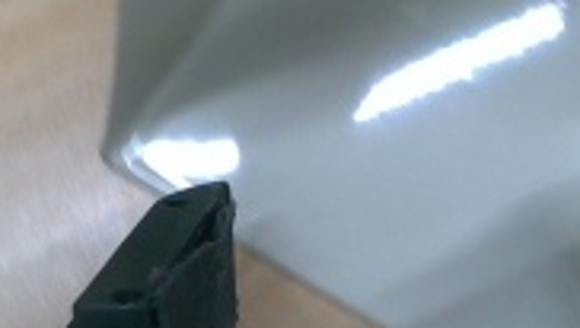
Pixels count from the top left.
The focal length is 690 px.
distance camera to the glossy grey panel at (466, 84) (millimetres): 104
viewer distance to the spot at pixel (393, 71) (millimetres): 110
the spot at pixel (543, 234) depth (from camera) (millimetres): 105
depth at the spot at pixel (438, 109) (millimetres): 105
